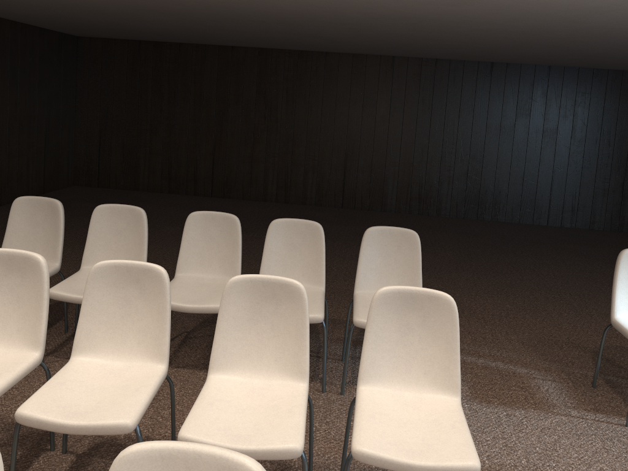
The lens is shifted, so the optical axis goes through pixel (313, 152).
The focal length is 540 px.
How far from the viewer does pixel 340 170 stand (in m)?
8.57

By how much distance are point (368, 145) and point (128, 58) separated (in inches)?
162

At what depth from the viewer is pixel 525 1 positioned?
147 inches

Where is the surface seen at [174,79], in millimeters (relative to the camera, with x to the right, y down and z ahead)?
(-2250, -1178, 8667)

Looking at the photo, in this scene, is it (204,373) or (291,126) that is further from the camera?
(291,126)

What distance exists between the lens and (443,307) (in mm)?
2295

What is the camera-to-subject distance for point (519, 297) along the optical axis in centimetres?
496

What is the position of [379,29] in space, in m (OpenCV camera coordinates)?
(0.68, -1.28, 5.61)

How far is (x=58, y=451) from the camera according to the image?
2.45 meters

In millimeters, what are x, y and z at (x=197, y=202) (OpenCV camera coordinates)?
(-1801, 768, 8328)

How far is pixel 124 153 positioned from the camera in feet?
29.0

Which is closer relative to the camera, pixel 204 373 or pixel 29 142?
pixel 204 373

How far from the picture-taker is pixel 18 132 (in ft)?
24.3

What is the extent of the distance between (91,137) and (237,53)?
9.22 ft

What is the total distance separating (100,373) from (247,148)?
6.46 m

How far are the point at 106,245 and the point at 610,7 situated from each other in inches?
150

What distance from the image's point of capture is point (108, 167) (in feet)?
29.2

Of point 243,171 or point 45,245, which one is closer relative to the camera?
point 45,245

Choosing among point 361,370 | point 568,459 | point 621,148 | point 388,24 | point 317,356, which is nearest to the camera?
point 361,370

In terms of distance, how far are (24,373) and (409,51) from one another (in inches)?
250

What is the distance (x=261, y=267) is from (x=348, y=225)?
4068 millimetres

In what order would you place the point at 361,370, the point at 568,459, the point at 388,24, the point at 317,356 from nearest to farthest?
the point at 361,370
the point at 568,459
the point at 317,356
the point at 388,24

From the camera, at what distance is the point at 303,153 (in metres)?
8.60
